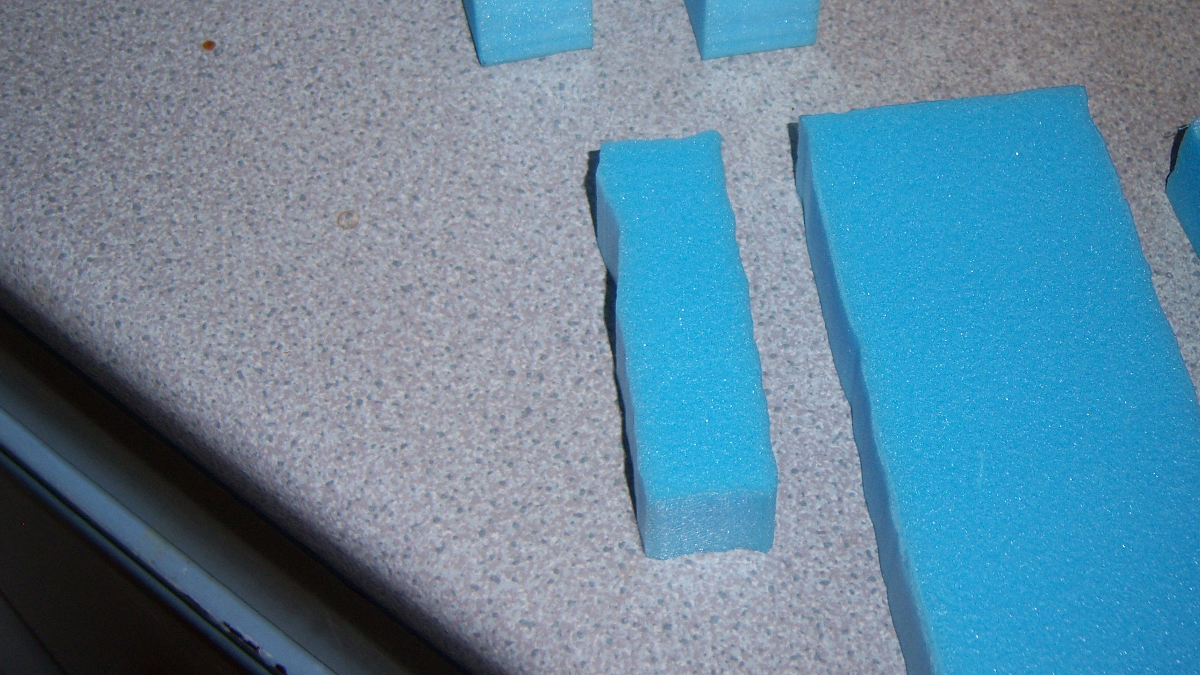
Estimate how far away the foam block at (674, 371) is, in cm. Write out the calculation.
Edge pixels: (658, 138), (717, 551)
True size: about 10.5 cm
Size in pixels = sqrt((717 - 658)^2 + (551 - 138)^2) = 417 px
Focal length: about 1820 px
Depth = focal length * true size / size in pixels = 1820 * 10.5 / 417 = 45.8 cm
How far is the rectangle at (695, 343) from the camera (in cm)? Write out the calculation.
Edge pixels: (657, 141), (715, 550)
True size: about 10.4 cm
Size in pixels = sqrt((715 - 657)^2 + (550 - 141)^2) = 413 px
Depth = focal length * true size / size in pixels = 1820 * 10.4 / 413 = 45.8 cm
